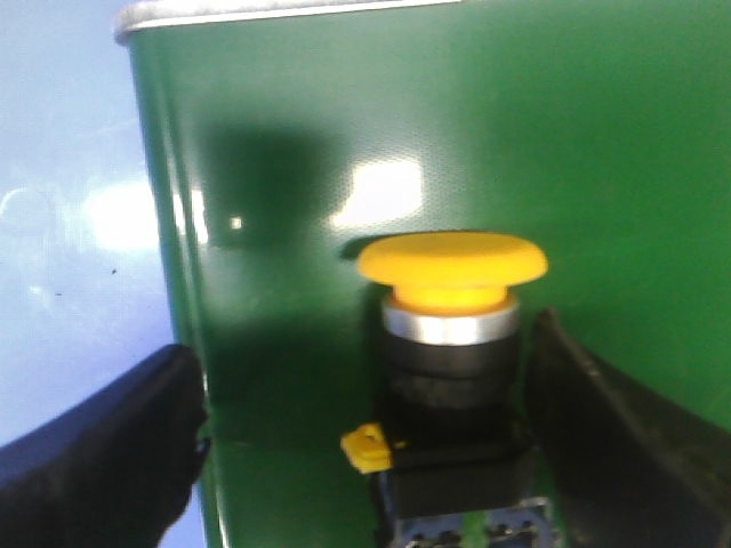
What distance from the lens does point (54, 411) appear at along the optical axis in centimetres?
18.9

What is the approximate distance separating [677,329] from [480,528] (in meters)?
0.08

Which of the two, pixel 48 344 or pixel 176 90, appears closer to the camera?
pixel 176 90

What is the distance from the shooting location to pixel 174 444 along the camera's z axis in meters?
0.10

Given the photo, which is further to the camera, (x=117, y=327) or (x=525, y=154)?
(x=117, y=327)

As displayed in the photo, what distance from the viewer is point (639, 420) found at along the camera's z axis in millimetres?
79

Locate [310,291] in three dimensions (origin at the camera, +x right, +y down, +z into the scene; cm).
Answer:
(-1.4, 1.0, 13.5)

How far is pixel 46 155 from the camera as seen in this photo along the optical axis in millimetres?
184

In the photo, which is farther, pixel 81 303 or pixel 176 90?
pixel 81 303

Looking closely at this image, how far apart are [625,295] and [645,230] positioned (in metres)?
0.02

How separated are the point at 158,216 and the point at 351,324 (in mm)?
53

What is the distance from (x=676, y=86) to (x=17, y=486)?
0.513ft

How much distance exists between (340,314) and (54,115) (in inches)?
4.79

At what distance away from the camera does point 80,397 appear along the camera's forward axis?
0.624 feet

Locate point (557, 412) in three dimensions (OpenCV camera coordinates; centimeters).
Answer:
(3.5, 3.0, 10.2)

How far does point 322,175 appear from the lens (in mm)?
133

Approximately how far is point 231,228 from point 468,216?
5.8 centimetres

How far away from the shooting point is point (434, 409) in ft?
0.38

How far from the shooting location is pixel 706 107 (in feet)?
0.47

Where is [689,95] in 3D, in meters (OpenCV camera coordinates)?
(0.081, -0.039, 0.143)

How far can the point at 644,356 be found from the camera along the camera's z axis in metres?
0.15
